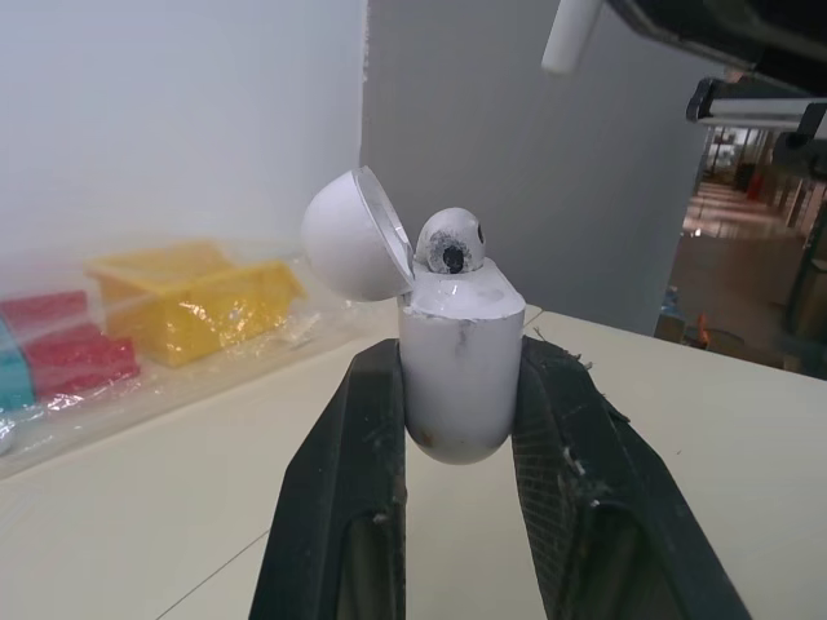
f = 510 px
How far back from the lens is the lid seen at x=354, y=239?
=> 7.3 cm
What's the minimum gripper opening that fits around the lid seen at x=354, y=239?
=> 1.5 cm
